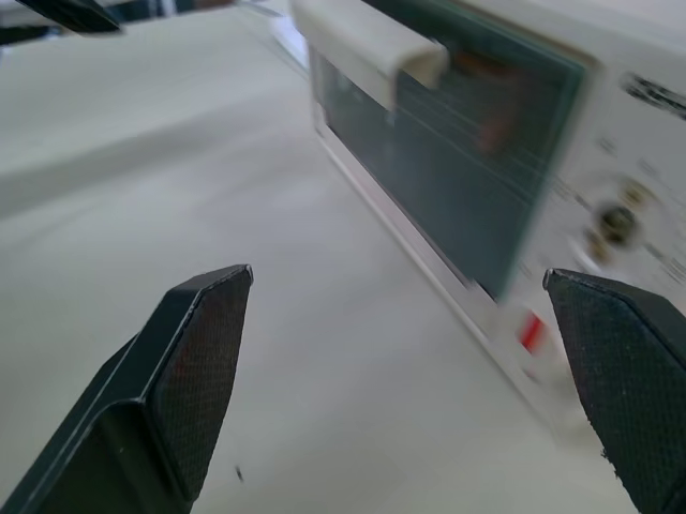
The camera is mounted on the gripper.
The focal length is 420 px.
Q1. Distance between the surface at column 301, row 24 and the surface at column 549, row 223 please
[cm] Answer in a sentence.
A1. A straight line from the surface at column 301, row 24 to the surface at column 549, row 223 would be 17.4 centimeters long.

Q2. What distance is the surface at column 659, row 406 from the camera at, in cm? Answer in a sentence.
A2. The surface at column 659, row 406 has a depth from the camera of 6.5 centimeters.

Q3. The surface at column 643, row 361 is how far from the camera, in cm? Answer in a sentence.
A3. In camera coordinates, the surface at column 643, row 361 has a depth of 6.8 centimeters.

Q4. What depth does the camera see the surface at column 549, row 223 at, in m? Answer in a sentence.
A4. The range from the camera to the surface at column 549, row 223 is 0.174 meters.

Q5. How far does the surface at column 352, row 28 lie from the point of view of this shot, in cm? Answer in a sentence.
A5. From the viewpoint of this photo, the surface at column 352, row 28 is 20.4 centimeters away.

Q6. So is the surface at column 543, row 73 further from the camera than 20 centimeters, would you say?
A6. no

